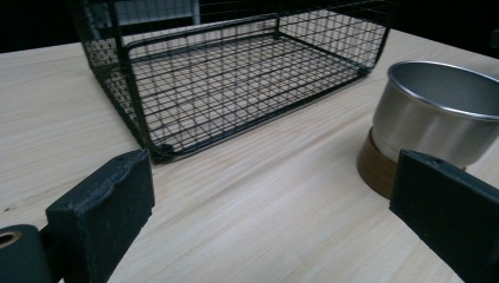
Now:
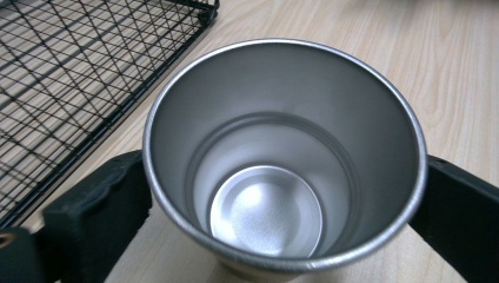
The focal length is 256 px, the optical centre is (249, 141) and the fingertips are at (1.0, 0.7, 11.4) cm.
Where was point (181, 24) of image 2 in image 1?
[341, 73]
